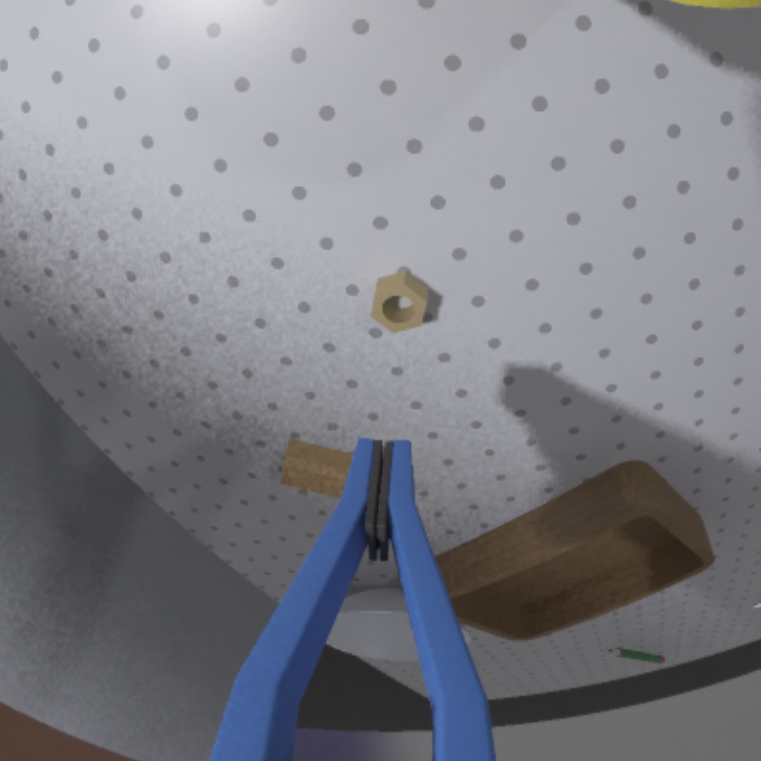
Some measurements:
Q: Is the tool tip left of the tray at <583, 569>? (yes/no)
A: yes
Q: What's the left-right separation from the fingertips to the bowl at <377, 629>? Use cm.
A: left by 2.6 cm
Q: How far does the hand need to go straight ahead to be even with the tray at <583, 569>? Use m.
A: 0.066 m
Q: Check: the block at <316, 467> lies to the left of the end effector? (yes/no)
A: yes
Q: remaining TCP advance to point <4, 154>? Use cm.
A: 7.9 cm
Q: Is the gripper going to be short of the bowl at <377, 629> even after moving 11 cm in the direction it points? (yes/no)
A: no
